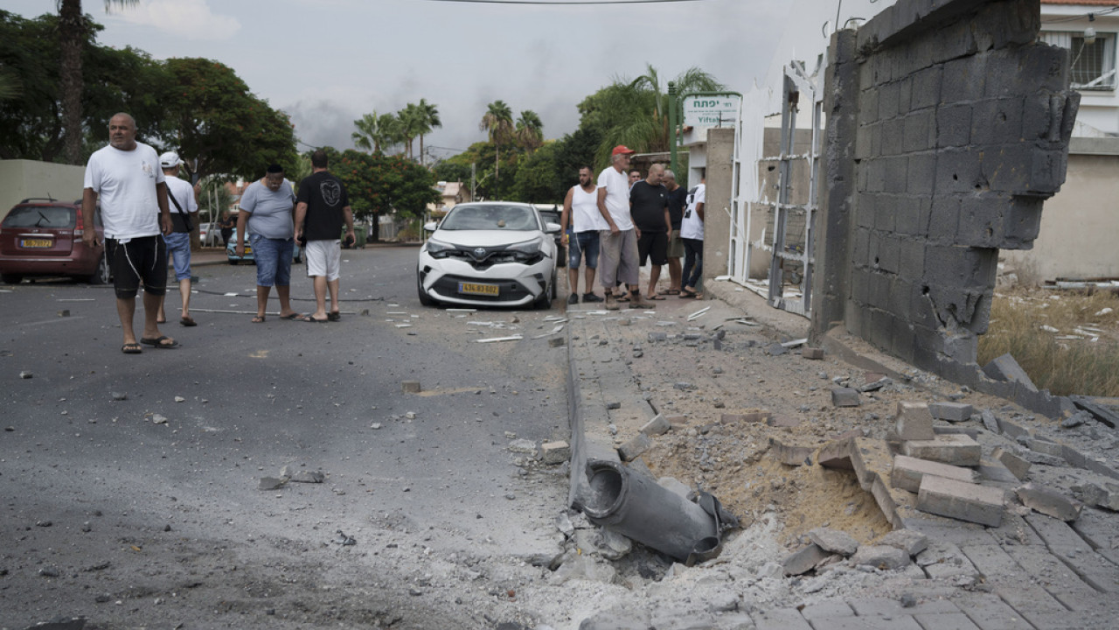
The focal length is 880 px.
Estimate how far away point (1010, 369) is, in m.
4.97
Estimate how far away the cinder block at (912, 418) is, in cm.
360.0
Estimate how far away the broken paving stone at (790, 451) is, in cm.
392.8
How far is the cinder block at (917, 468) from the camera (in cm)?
322.5
